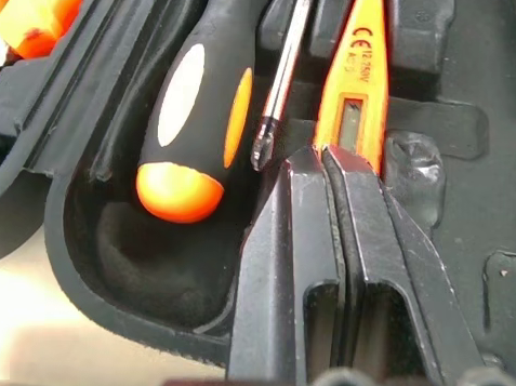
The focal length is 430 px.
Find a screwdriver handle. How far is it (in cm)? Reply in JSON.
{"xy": [195, 109], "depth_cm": 10.8}
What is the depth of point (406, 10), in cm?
13.0
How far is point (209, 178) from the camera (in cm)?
10.4
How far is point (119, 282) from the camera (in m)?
0.097
